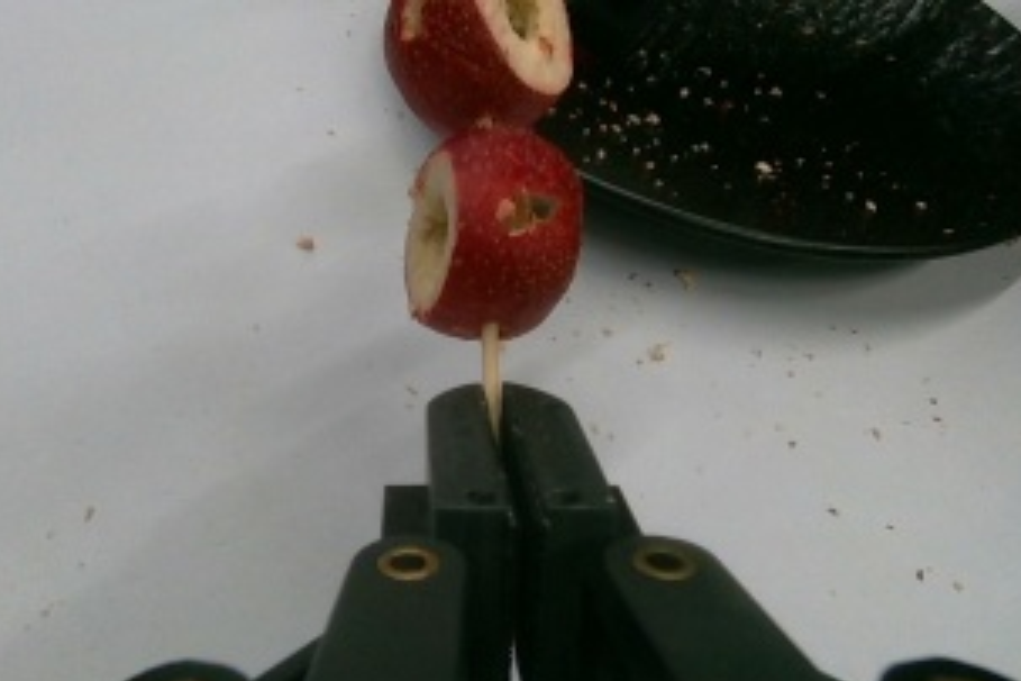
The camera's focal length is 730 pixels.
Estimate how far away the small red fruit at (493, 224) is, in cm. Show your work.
Real size: about 2.3 cm
Opposite edges: (493, 129), (493, 321)
Size in pixels = 321 - 129 = 192 px
Depth = focal length * real size / size in pixels = 730 * 2.3 / 192 = 8.7 cm
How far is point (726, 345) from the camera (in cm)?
17.7
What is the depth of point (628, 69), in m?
0.231
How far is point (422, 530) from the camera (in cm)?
8.3
